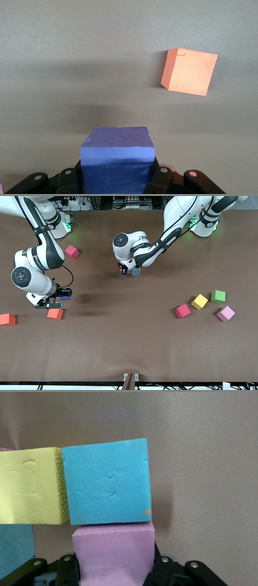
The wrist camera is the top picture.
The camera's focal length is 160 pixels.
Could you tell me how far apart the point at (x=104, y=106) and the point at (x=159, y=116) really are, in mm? ~110 millimetres
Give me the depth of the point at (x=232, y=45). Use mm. ~270 millimetres
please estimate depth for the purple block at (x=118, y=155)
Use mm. ~120 millimetres
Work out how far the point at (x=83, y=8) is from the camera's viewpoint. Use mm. ~262 millimetres
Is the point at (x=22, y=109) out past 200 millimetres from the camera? Yes
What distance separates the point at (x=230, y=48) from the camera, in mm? ~271 millimetres
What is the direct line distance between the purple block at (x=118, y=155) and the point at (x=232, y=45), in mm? ~276 millimetres
